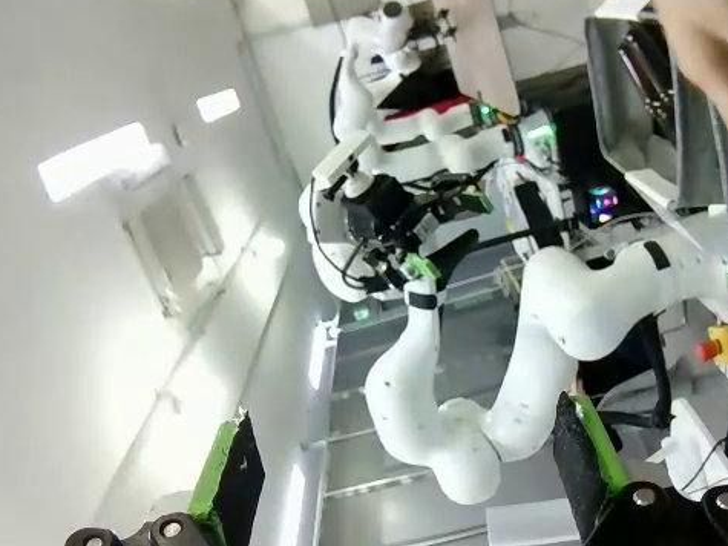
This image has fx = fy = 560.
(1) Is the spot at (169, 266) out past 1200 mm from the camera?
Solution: yep
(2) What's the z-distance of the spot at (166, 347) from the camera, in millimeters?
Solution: 2479 mm
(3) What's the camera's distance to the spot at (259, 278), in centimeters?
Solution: 383.2 cm
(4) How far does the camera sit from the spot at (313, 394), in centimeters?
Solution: 390.7 cm
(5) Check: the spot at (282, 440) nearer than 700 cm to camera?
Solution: yep
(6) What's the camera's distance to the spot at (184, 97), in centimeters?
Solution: 345.2 cm
